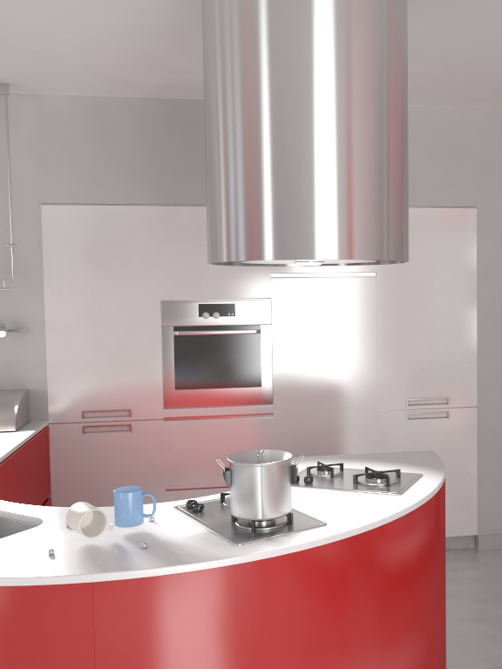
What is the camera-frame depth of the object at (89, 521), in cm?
213.7
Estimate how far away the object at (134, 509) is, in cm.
223.2
